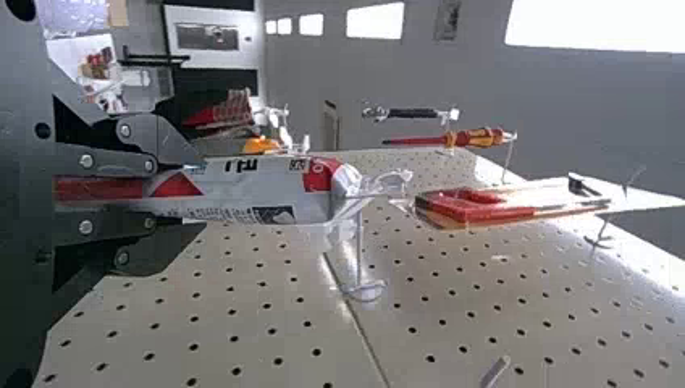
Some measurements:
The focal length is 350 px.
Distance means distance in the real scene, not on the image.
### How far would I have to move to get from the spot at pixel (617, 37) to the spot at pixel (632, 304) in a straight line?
1.331 m

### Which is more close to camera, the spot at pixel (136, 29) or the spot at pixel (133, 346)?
the spot at pixel (133, 346)

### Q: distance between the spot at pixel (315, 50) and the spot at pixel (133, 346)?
4.292 m

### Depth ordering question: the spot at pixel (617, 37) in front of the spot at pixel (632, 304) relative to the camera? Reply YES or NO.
NO

